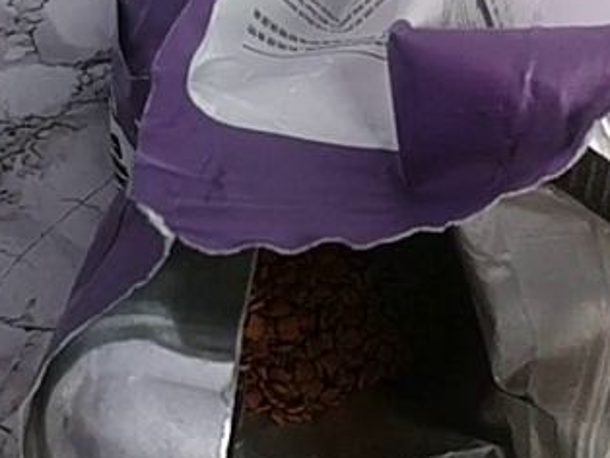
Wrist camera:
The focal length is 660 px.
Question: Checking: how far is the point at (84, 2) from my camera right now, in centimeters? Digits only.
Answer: 29.8

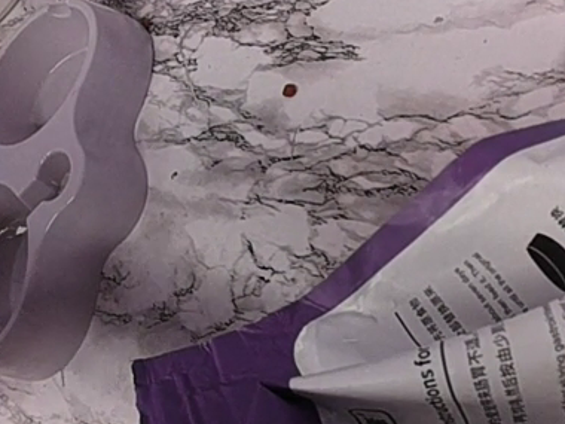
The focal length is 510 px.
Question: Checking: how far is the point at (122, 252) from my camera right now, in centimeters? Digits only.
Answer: 33.9

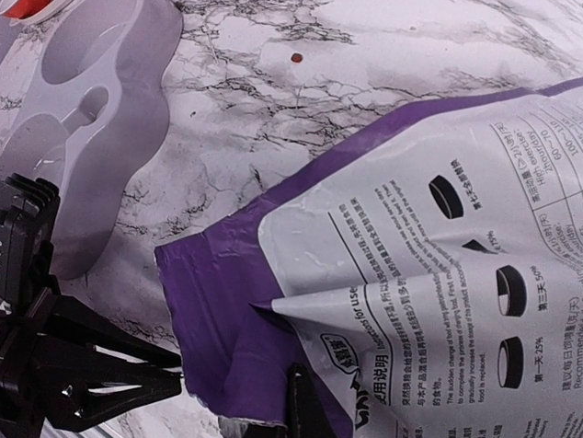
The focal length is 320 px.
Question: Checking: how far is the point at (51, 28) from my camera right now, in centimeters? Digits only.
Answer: 30.8

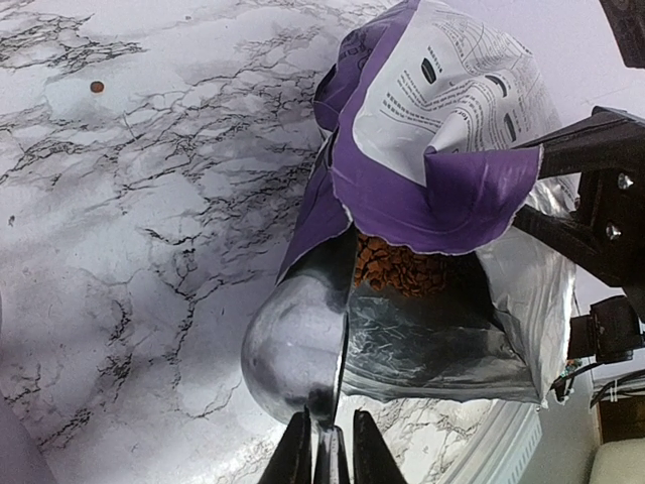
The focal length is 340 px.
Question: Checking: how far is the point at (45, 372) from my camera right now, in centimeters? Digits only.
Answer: 11.1

